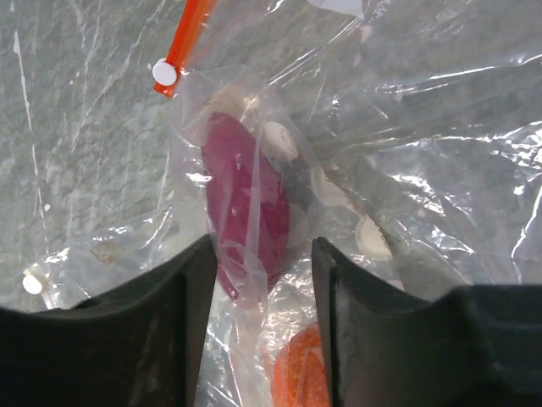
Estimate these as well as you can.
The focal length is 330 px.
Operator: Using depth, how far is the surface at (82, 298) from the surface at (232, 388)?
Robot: Roughly 16.7cm
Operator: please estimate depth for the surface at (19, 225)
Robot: Roughly 34.0cm
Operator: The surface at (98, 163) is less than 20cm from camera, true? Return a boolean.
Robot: False
